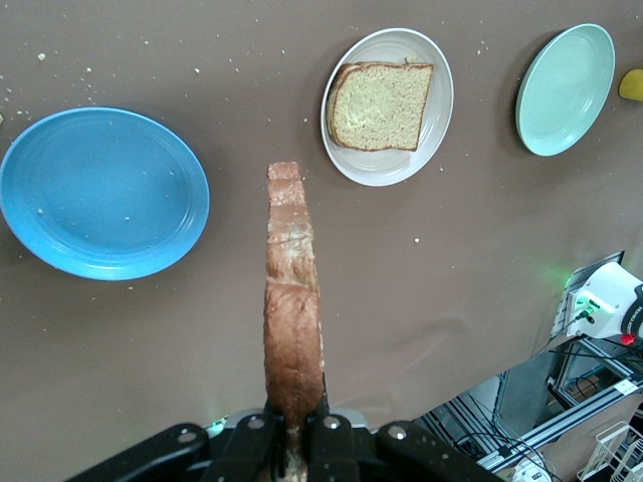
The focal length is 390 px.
Question: What's the camera depth reading for the surface at [259, 321]?
Options: 132 millimeters | 1286 millimeters | 602 millimeters | 282 millimeters
Answer: 602 millimeters

Question: Is the surface at [369, 171] or the surface at [455, 219] the nearer one?
Options: the surface at [455, 219] | the surface at [369, 171]
Answer: the surface at [369, 171]

Question: What's the depth to the surface at [402, 31]?
Options: 457 millimeters | 752 millimeters
Answer: 457 millimeters

Question: Can you tell how far the surface at [106, 422] is from the camera?
Options: 573 millimeters | 936 millimeters
Answer: 573 millimeters

